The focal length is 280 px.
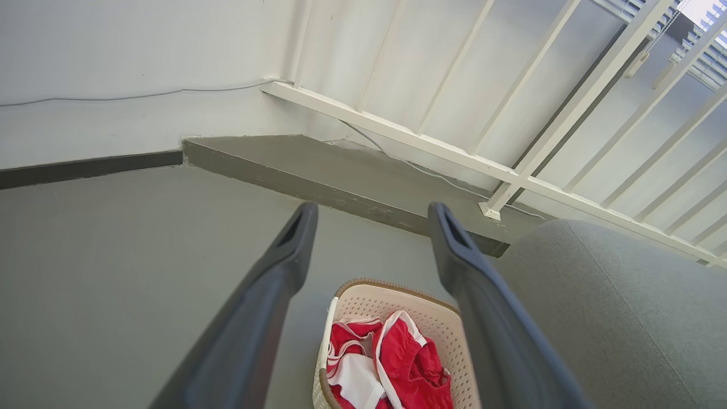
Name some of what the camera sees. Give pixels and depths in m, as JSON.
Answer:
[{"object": "laundry basket", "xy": [449, 329], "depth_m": 0.556}]

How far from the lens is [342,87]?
90.2 cm

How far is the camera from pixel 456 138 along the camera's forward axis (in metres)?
0.97

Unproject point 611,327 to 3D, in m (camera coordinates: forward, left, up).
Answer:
(0.443, -0.422, -0.225)

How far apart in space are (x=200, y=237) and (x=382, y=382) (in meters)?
0.48

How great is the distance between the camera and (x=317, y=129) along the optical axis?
102.3cm

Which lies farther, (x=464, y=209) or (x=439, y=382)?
(x=464, y=209)

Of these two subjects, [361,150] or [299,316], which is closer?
[299,316]

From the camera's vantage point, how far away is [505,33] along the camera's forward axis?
76.1 centimetres

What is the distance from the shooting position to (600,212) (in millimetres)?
1000

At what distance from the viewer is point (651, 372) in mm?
375

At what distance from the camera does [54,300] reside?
43.2 centimetres

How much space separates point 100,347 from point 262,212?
0.41 m

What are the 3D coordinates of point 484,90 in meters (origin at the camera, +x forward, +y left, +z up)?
(0.850, -0.380, 0.322)

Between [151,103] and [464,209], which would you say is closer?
[151,103]

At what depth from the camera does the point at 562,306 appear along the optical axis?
0.53m

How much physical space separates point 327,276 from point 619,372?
0.56 m

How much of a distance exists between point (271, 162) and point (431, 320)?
1.924ft
